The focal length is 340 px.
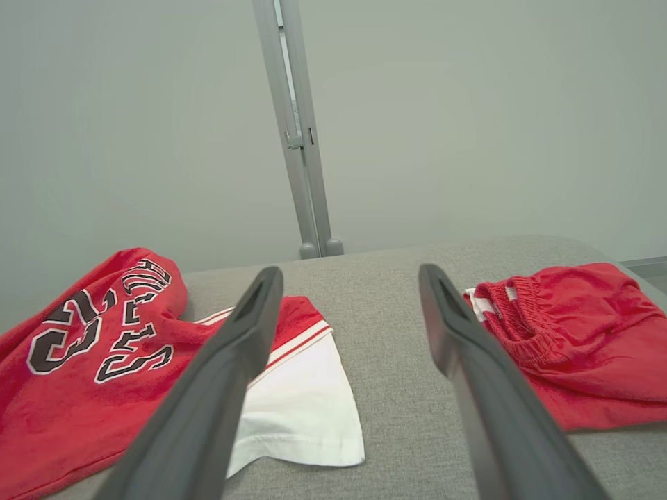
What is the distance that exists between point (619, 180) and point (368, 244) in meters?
0.597

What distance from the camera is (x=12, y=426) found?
0.280 meters

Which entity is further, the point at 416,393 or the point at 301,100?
the point at 301,100

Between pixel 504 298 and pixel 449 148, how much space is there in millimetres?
495

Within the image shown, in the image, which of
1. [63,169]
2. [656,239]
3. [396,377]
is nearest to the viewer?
[396,377]

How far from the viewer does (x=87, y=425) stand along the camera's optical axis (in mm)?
278

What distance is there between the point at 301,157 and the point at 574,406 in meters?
0.634

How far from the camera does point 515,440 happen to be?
61 mm

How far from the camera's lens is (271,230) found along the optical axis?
803mm

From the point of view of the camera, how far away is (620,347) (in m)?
0.261

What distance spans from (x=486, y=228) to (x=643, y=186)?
375mm

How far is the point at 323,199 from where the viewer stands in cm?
77.9

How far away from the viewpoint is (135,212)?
2.543 ft

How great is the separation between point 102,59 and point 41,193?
0.339 metres

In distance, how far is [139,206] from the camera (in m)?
0.769

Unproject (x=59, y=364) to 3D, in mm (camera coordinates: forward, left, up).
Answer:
(313, 256, -107)

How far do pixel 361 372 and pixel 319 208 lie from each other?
534 mm

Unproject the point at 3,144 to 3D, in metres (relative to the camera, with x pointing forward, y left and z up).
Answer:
(0.695, 0.697, 0.224)

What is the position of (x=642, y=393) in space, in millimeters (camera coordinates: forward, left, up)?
(223, -212, -99)

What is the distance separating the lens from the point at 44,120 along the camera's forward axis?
0.678 metres

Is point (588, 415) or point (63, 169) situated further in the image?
point (63, 169)

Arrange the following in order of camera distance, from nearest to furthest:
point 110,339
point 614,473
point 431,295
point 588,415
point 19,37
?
1. point 431,295
2. point 614,473
3. point 588,415
4. point 110,339
5. point 19,37

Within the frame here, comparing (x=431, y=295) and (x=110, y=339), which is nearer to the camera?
(x=431, y=295)
